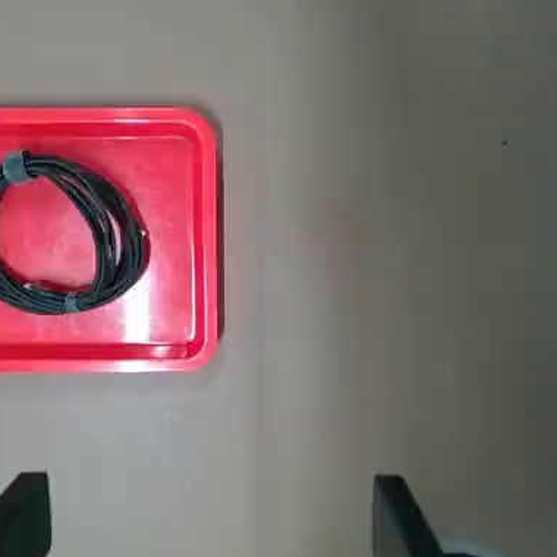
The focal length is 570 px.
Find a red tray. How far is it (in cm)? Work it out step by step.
Position in the image: (157, 151)
Edge pixels: (47, 109), (49, 371)
Size in the image = √((49 − 47)² + (371 − 109)²) = 262 px
Real size ≈ 26.4 cm
Depth = focal length × real size ÷ size in the image = 570 × 26.4 ÷ 262 = 57.4 cm
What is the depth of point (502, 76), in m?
0.570
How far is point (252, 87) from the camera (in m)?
0.570
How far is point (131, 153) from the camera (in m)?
0.583
